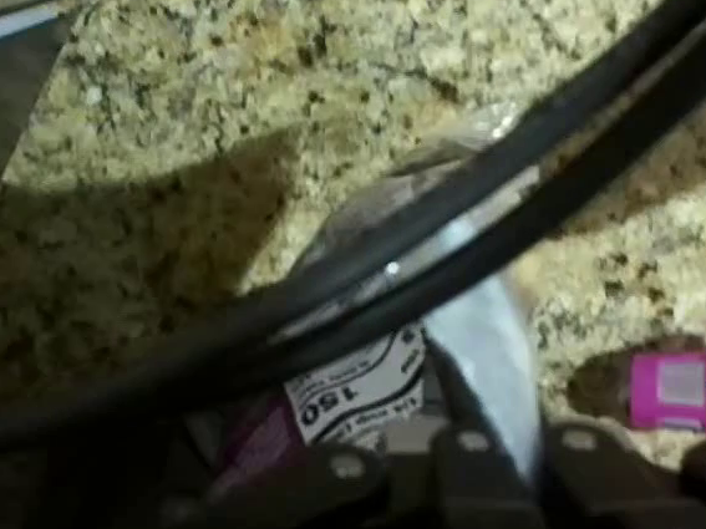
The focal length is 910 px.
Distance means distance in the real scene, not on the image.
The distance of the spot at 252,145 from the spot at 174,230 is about 53 mm.
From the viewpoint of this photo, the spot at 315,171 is 409 mm away.
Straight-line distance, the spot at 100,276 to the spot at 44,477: 116 mm.
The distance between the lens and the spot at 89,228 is 412 mm.
